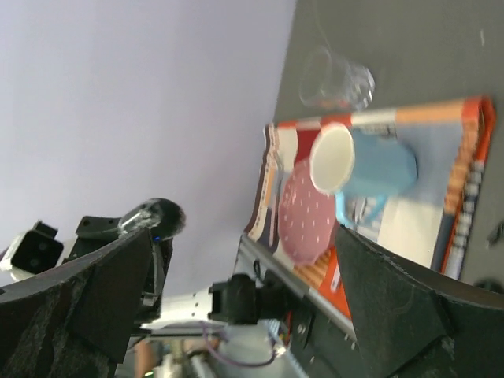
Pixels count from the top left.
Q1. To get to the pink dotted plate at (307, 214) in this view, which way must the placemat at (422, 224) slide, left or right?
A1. left

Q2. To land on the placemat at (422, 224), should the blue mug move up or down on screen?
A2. down

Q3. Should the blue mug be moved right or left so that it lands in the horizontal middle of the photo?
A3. left

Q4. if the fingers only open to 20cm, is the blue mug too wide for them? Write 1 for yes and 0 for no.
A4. 0

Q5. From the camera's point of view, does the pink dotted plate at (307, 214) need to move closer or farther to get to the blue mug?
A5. closer

